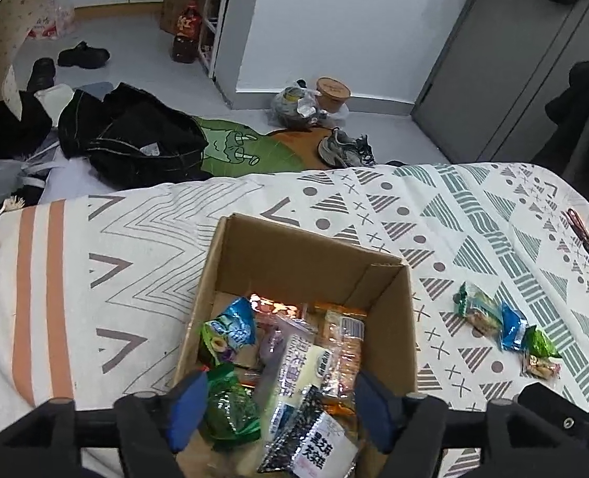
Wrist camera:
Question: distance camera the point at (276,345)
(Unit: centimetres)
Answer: 28.8 centimetres.

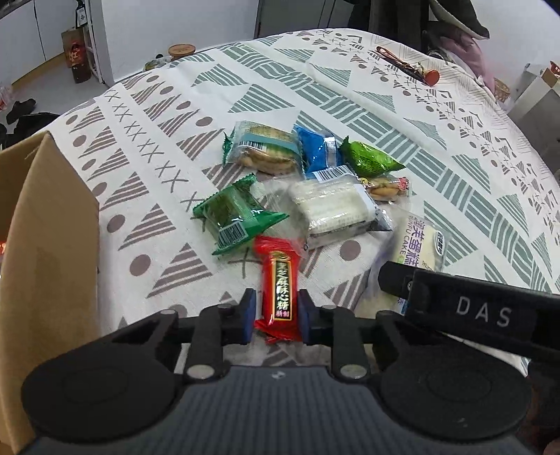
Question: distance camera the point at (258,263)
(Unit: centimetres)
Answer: 17.3 centimetres.

